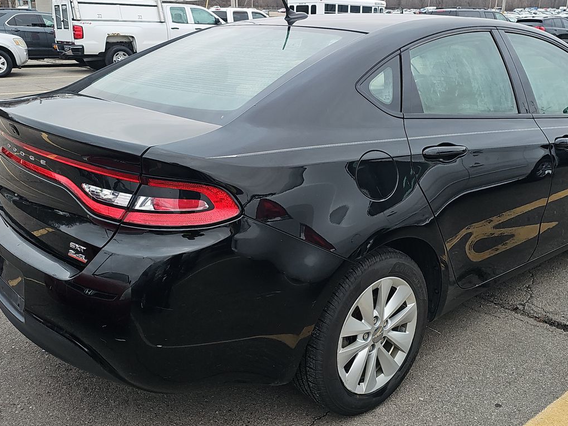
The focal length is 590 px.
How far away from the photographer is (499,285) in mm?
3087

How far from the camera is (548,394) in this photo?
2578 mm

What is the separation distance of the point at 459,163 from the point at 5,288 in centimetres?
192

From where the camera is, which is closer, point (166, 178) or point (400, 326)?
point (166, 178)

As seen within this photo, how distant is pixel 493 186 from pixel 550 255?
933mm

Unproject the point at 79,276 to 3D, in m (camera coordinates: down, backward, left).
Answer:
(0.20, -1.95, 0.66)

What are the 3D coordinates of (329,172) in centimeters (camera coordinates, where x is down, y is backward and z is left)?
(-14, -210, -16)

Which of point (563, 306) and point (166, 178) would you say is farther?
point (563, 306)

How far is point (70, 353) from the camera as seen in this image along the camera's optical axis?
6.69ft

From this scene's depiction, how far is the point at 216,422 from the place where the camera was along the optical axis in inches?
95.2

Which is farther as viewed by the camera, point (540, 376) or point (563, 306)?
point (563, 306)

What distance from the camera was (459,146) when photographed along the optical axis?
254 centimetres

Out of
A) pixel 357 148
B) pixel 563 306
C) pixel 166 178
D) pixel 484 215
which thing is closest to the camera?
pixel 166 178

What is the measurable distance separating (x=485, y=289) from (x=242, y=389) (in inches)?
50.7

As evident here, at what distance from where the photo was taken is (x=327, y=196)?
2.07 m

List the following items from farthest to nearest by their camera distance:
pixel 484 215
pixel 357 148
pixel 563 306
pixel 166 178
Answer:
pixel 563 306 → pixel 484 215 → pixel 357 148 → pixel 166 178

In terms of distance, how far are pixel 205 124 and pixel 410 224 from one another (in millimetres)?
883

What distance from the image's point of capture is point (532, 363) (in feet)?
9.19

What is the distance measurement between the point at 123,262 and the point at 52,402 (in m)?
1.01

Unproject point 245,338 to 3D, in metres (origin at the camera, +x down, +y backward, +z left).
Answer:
(0.42, -2.03, 0.13)

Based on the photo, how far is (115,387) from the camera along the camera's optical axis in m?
2.64

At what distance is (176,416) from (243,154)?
3.86ft

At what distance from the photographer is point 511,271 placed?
10.1ft
